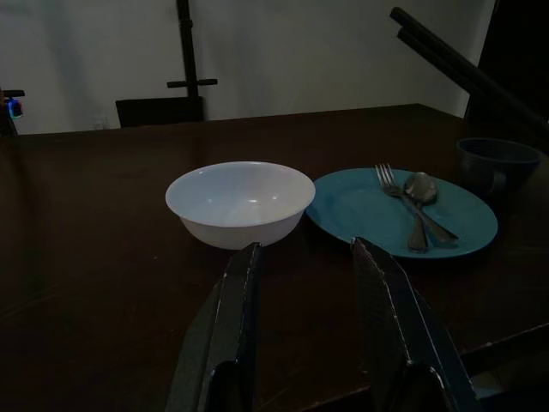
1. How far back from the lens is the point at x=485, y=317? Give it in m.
0.269
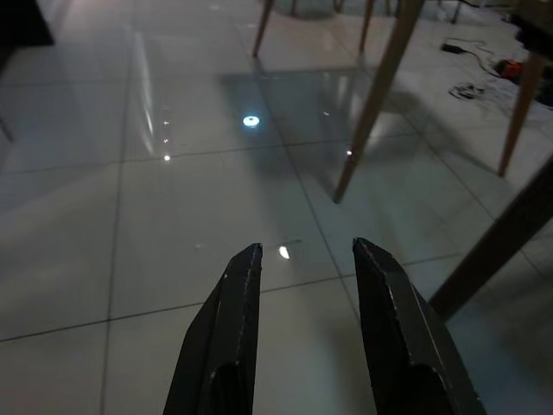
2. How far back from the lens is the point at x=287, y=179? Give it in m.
1.048
